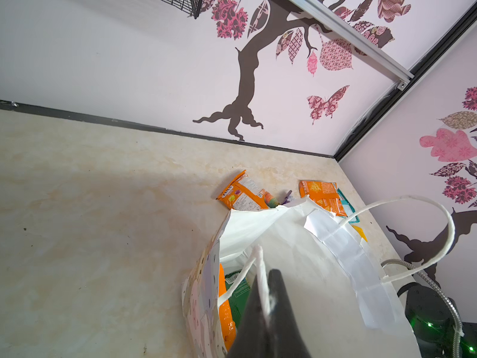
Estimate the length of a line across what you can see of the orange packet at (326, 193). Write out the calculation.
True size ≈ 15.0 cm
Opposite edges: (300, 181), (341, 201)
Size in pixels = sqrt((341 - 300)^2 + (201 - 181)^2) = 46 px
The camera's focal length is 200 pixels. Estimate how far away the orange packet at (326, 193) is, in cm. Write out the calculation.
Distance from the camera = focal length * true size / size in pixels = 200 * 15.0 / 46 = 65.2 cm
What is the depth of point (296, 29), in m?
0.538
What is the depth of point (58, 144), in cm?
40.9
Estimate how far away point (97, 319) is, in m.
0.288
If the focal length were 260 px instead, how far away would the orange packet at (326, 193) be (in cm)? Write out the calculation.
Distance from the camera = focal length * true size / size in pixels = 260 * 15.0 / 46 = 84.8 cm
